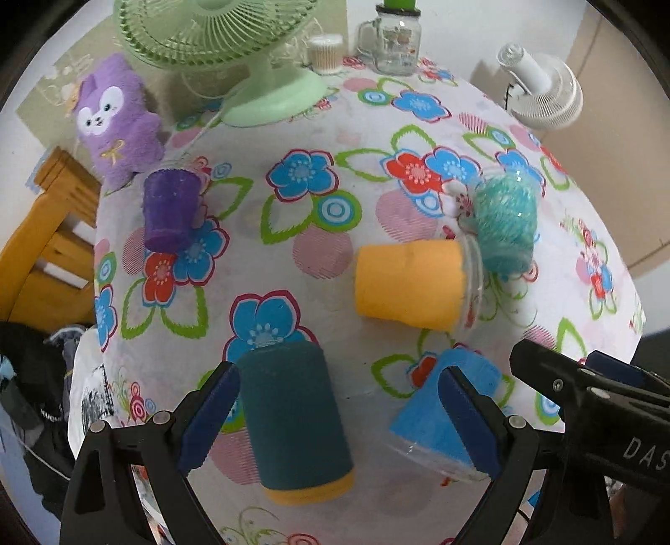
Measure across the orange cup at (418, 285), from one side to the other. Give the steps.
Actual size ≈ 6.1 cm
Edges: (412, 241), (425, 329)
Apparent size = √((425 - 412)² + (329 - 241)²) = 89 px
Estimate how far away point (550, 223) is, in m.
0.227
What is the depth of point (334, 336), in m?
0.207
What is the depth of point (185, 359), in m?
0.207
